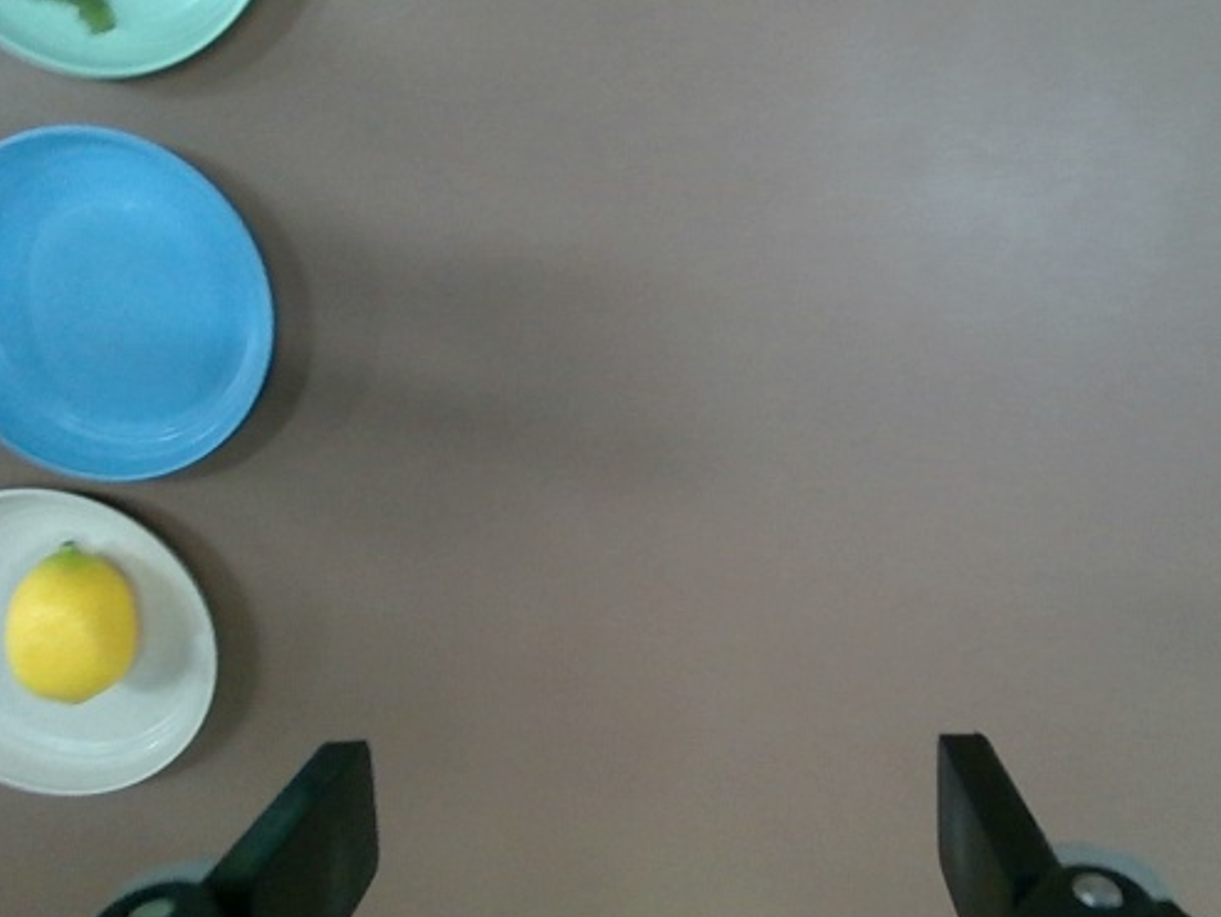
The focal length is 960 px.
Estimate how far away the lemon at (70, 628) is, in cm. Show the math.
True span ≈ 7.6 cm
Edge pixels: (27, 577), (115, 680)
Apparent span = √((115 - 27)² + (680 - 577)²) = 135 px
Distance from the camera = focal length · true span / apparent span = 960 · 7.6 / 135 = 54.0 cm
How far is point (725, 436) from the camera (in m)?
0.568
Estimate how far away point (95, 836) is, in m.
0.631
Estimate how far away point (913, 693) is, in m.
0.601
